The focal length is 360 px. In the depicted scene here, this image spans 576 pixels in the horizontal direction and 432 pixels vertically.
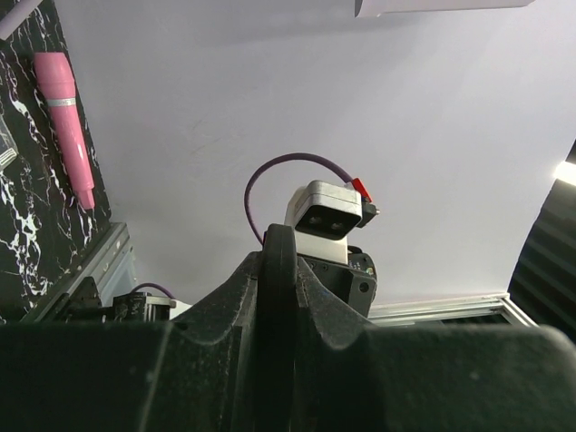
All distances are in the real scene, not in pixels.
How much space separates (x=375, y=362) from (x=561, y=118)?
0.888 m

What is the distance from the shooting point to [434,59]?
63.8cm

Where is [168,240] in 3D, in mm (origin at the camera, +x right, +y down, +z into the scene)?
(-268, 56, 788)

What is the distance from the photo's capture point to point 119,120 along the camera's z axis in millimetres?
650

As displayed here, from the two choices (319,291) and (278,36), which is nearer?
(319,291)

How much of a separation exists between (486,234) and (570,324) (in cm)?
194.8

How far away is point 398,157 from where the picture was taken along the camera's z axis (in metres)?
0.724

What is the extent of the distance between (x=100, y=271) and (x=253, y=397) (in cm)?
63.0

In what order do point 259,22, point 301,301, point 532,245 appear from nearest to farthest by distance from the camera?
point 301,301 < point 259,22 < point 532,245

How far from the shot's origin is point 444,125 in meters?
0.698

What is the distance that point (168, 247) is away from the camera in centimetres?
79.7

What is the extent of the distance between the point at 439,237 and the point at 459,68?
370mm

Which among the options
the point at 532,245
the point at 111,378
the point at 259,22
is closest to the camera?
the point at 111,378

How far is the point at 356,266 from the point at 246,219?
44.0cm

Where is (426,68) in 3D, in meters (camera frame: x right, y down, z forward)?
(0.251, -0.266, 0.645)

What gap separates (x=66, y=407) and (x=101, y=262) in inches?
27.57

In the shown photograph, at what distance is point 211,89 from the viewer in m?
0.641

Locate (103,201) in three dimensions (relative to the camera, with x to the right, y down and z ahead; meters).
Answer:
(-0.357, -0.027, 0.678)

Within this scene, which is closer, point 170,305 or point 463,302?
point 170,305

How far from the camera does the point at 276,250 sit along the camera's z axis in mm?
125

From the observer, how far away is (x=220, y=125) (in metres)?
0.672

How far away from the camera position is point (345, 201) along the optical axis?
0.256 m

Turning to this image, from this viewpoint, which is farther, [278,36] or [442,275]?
[442,275]
